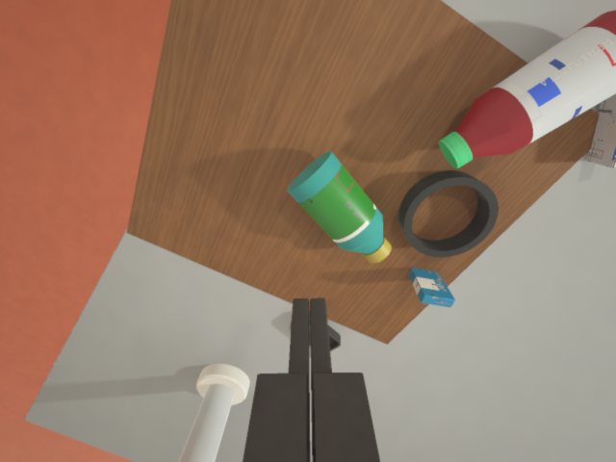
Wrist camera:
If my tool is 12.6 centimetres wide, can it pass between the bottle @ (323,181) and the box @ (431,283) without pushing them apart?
no
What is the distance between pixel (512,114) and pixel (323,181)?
approx. 15.0 centimetres
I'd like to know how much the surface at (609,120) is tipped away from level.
approx. 90 deg
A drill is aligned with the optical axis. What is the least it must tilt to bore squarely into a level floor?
approx. 29 deg
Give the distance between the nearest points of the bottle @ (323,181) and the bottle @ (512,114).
approx. 7.8 centimetres
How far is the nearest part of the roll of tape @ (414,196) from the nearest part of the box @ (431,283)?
approx. 3.4 centimetres
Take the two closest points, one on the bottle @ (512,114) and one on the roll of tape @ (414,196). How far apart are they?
approx. 1.1 centimetres
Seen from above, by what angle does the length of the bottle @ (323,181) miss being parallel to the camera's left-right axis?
approx. 49 deg
